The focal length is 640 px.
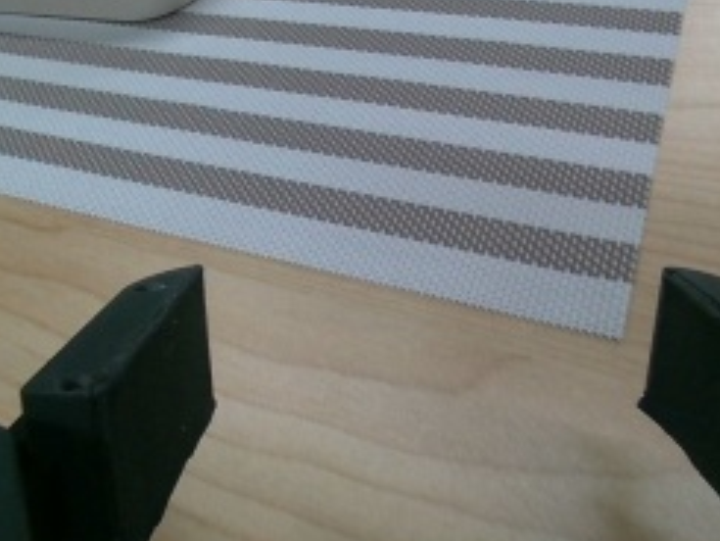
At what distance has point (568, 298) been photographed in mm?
146

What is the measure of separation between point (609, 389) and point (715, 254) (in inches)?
1.71

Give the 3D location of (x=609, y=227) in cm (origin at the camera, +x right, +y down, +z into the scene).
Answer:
(6.1, -1.0, 15.4)

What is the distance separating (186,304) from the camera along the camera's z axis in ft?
0.288

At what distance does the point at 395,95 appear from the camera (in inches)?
7.60

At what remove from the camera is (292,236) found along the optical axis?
17.1 cm

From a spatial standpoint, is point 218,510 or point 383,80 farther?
point 383,80

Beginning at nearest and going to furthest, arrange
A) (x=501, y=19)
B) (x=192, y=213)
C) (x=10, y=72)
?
(x=192, y=213)
(x=501, y=19)
(x=10, y=72)

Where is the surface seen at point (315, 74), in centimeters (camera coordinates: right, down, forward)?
(-1.4, -6.3, 20.5)

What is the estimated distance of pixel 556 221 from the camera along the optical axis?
0.518 feet

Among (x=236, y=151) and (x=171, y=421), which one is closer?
(x=171, y=421)

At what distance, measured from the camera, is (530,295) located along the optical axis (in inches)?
5.83

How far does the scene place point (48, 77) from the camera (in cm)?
23.2

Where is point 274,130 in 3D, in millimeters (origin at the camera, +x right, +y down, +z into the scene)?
(-26, -42, 194)

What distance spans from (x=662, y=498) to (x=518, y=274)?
0.186 ft

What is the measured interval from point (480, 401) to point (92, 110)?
0.536ft

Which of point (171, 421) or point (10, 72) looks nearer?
point (171, 421)

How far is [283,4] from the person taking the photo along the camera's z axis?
23.0 centimetres

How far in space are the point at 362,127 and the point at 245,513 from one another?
110 millimetres

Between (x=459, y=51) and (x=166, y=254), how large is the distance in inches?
4.27

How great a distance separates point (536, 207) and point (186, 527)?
11.1 centimetres

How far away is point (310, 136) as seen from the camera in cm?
19.0

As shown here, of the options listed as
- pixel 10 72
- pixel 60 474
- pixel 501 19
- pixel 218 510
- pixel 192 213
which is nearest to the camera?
pixel 60 474
